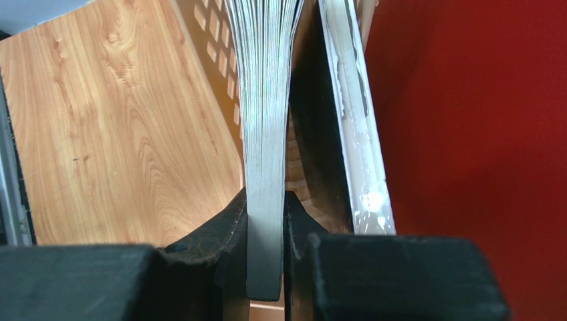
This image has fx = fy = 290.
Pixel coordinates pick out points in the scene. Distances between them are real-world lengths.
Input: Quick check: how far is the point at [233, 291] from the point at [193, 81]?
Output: 337 mm.
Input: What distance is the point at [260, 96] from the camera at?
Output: 101 mm.
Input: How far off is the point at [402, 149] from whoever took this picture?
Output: 194 mm.
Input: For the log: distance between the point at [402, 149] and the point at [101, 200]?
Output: 352 mm.
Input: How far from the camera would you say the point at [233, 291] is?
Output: 78 mm.
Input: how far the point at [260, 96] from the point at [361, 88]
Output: 47 mm.
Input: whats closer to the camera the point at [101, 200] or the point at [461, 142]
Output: The point at [461, 142].
